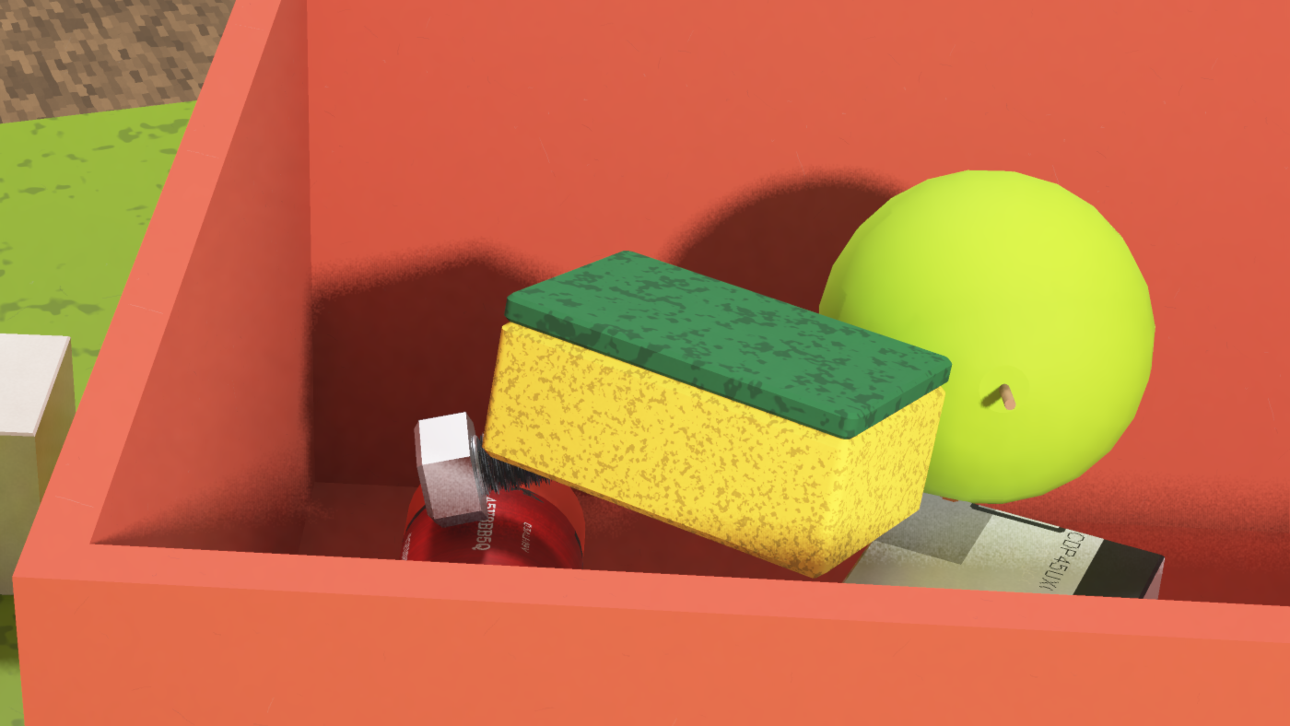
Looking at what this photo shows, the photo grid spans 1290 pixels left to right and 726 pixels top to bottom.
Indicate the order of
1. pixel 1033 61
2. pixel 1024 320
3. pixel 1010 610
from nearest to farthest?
pixel 1010 610, pixel 1024 320, pixel 1033 61

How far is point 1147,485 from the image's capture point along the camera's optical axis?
2.572 feet

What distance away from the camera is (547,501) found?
0.709 metres

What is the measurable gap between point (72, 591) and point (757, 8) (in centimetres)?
31.2

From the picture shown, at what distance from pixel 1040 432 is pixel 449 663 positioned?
0.678ft

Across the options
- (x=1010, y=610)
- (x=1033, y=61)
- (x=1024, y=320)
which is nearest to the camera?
(x=1010, y=610)

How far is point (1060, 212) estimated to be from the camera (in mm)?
632

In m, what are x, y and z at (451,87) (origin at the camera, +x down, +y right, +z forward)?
(-0.072, -0.051, 0.727)

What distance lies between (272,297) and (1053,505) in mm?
241

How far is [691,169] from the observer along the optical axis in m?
0.738

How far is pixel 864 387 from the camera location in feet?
1.933

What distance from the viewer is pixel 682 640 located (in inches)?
18.09

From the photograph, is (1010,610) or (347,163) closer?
(1010,610)

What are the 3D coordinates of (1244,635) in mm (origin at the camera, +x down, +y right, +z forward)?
(45, 99, 458)

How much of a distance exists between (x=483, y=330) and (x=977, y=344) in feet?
0.615

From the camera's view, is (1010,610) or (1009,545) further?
(1009,545)

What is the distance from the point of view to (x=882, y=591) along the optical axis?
1.522 feet

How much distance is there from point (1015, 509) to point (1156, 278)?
82 mm

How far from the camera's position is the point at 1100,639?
0.457m

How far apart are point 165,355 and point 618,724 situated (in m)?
0.124

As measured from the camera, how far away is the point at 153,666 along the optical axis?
46.5cm

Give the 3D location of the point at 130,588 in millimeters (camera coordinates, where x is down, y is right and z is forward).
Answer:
(37, -85, 457)
